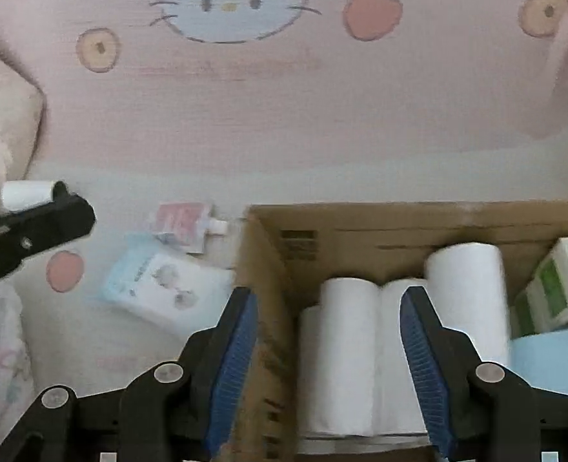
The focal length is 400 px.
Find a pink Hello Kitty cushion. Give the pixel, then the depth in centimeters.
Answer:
(260, 2), 37.6 centimeters

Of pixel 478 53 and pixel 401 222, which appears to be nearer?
pixel 401 222

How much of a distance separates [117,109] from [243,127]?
0.18 m

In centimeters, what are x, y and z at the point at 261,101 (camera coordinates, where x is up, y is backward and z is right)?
(15.3, -45.3, -2.8)

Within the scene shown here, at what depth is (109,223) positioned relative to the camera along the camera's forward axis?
0.48 m

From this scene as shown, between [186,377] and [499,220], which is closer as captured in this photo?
[186,377]

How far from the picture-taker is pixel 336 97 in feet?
1.43

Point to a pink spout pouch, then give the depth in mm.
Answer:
(186, 223), 469 mm

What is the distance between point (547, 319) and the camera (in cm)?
22.4

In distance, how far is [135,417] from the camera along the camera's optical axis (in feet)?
0.25

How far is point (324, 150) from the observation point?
470 mm

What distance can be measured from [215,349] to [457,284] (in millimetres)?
163

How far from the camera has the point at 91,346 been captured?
401 mm

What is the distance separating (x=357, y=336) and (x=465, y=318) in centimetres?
6.8

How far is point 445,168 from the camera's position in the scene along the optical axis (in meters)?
0.45

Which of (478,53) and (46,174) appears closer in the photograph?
(478,53)

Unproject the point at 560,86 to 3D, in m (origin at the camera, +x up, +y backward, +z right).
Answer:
(0.153, -0.336, 0.303)

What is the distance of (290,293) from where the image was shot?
10.19 inches

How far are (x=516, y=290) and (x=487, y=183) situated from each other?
209mm

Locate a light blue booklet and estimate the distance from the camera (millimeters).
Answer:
(557, 358), 200 millimeters

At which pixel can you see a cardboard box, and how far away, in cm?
(460, 219), 21.0 cm

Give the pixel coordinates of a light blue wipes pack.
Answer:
(163, 283)
